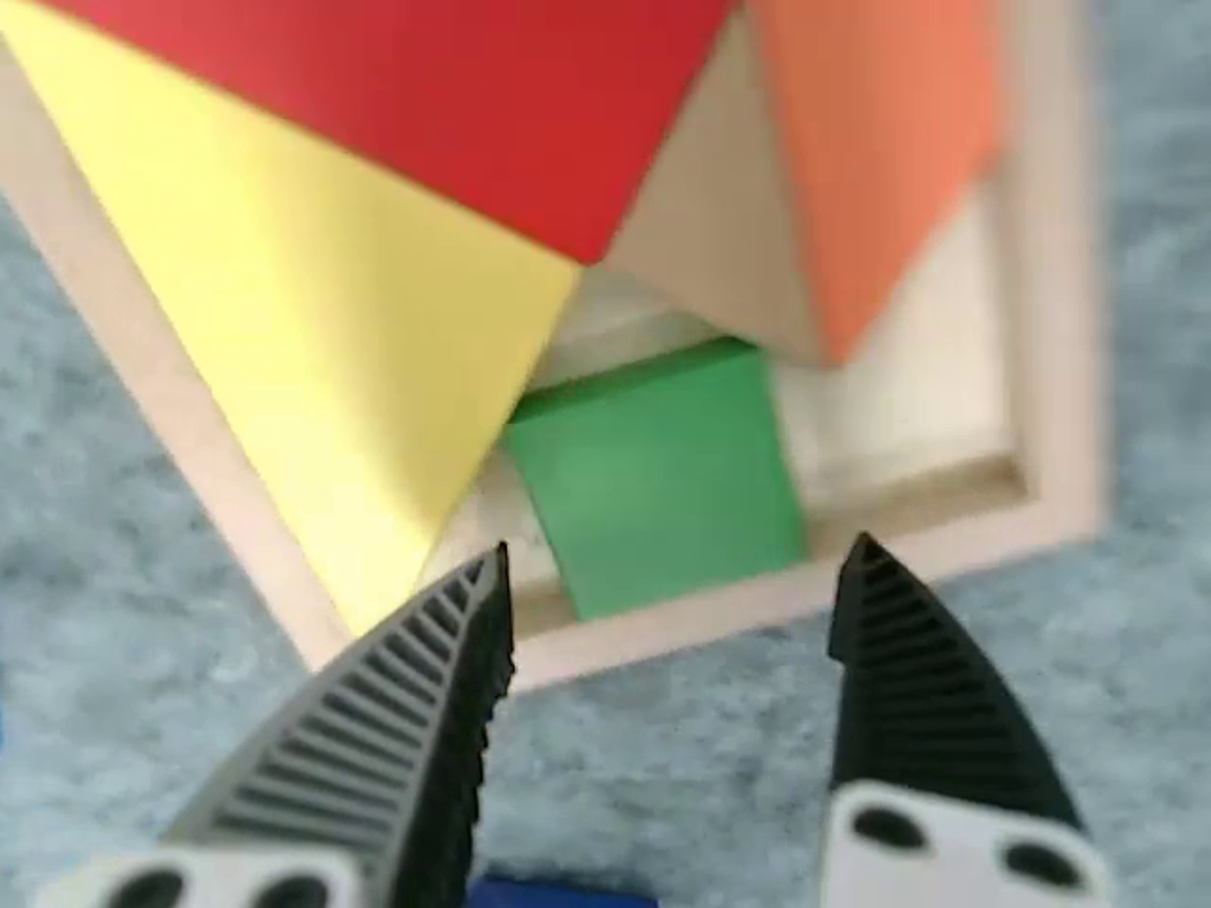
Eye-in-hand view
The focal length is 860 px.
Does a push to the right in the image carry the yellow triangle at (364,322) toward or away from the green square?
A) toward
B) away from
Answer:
A
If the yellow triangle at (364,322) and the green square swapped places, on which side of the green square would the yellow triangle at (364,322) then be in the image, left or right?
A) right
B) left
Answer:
A
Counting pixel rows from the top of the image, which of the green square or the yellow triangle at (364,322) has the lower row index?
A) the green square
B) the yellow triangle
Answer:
B
